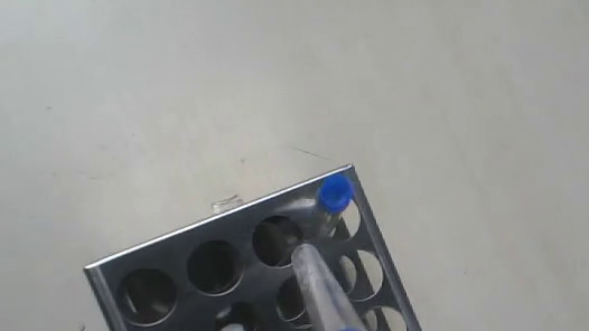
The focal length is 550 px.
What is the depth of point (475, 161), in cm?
34.5
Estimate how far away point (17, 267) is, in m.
0.266
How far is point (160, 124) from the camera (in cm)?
29.2
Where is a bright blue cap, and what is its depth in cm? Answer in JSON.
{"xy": [337, 188], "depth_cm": 19.0}
